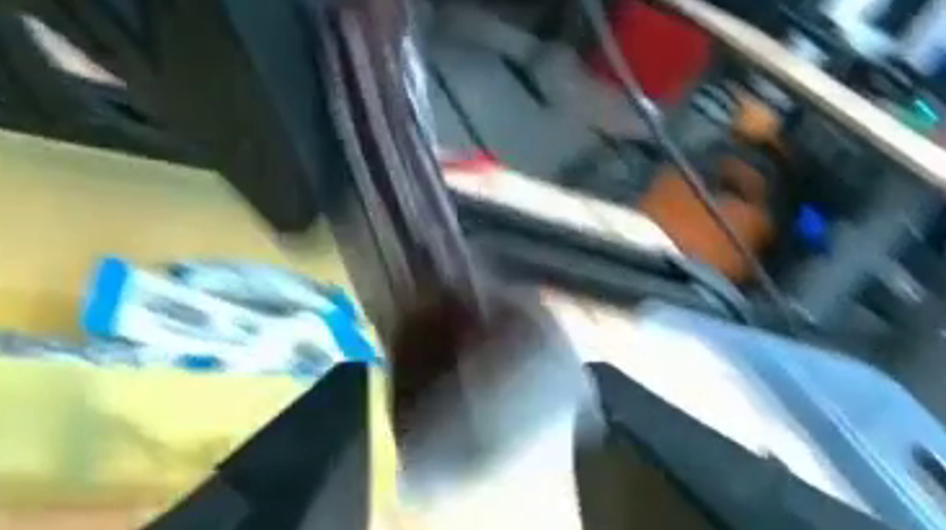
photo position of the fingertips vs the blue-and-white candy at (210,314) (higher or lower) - lower
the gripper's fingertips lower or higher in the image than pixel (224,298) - lower
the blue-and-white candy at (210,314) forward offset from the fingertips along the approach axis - 216 mm
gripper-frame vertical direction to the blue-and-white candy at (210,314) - down
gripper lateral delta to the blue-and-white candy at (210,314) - 92 mm to the left
